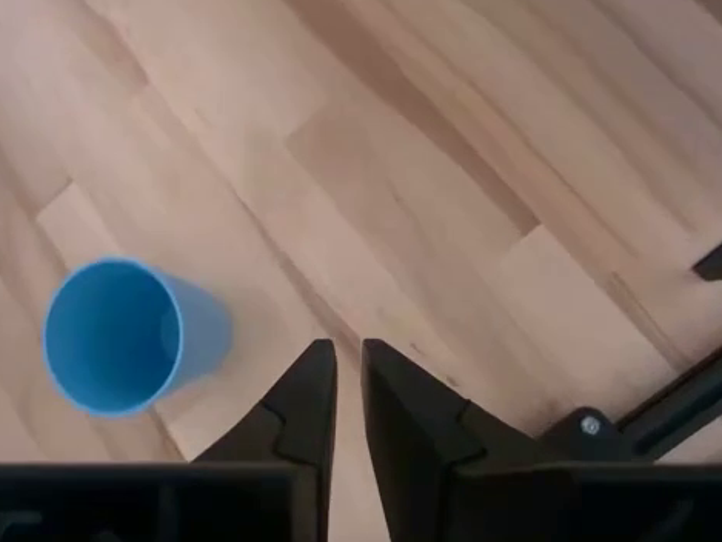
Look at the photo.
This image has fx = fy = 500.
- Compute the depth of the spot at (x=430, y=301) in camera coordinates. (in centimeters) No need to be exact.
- 33 centimeters
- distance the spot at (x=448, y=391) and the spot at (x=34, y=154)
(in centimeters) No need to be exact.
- 40 centimeters
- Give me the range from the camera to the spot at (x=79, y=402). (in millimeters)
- 233 millimeters
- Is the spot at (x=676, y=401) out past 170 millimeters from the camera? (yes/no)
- yes
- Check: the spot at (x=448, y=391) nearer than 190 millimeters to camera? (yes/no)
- yes
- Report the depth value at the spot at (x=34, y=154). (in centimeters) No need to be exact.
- 36 centimeters
